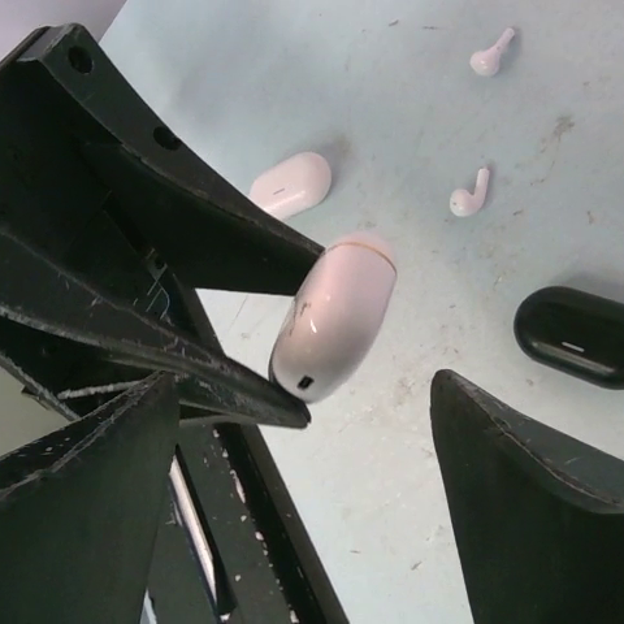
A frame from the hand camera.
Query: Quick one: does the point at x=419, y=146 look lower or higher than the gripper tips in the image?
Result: higher
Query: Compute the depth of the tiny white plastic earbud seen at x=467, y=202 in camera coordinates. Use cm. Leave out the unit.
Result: 31.7
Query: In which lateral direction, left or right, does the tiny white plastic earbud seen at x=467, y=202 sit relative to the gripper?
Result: right
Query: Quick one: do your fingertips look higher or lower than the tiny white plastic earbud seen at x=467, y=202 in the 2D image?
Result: lower
